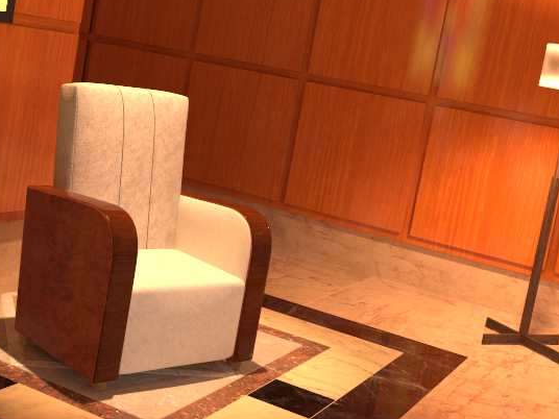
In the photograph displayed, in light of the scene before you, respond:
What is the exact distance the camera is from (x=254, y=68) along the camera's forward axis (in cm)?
568

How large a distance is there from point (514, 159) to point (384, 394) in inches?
77.8

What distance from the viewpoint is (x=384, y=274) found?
18.0 feet

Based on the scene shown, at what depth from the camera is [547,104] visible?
4.96 metres

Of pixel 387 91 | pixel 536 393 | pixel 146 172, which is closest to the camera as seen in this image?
pixel 146 172

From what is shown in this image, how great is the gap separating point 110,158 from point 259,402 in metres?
1.02

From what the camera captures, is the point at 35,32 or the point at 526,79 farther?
the point at 526,79

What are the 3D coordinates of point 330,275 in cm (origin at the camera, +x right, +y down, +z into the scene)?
(28, 37, 528)

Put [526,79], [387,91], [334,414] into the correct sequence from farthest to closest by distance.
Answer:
[387,91], [526,79], [334,414]

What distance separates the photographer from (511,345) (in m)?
4.56

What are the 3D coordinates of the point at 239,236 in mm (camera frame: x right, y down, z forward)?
(-149, 97, 3415)

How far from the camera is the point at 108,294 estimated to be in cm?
295

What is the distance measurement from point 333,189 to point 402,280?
2.17 feet

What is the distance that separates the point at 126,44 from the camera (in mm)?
6071

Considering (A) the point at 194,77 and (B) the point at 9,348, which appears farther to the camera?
(A) the point at 194,77

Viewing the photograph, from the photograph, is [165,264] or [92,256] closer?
[92,256]

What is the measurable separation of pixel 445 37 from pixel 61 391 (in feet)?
10.3

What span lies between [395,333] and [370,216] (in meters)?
1.16

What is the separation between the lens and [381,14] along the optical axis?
5292 millimetres

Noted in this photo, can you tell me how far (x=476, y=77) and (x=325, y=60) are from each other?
890 mm

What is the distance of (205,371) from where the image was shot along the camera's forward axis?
3.43 m

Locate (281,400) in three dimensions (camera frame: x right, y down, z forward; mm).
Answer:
(3, 667, 3292)

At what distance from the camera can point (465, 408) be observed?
3583 mm
